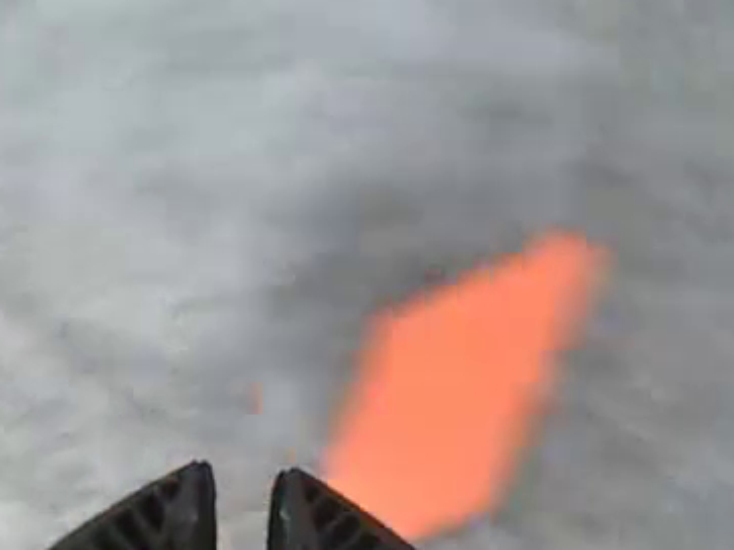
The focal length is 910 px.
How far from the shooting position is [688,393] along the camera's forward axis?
167mm

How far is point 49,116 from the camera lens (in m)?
0.155

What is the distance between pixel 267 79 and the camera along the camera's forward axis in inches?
6.22

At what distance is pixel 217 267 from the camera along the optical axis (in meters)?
0.159

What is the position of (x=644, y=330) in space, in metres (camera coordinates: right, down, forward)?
(0.049, 0.010, 0.166)

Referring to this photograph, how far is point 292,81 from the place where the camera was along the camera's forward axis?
0.519ft

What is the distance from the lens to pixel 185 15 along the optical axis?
0.512 ft

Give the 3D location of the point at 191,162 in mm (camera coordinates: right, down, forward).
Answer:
(-30, -19, 158)

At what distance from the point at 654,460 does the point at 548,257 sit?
41mm

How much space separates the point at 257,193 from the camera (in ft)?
0.521

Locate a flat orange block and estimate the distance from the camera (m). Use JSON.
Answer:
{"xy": [455, 391], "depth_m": 0.163}

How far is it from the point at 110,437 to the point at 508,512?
0.073 metres

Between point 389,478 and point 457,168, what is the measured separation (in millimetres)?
56

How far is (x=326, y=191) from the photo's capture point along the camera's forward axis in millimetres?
160

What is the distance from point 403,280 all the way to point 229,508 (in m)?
0.052
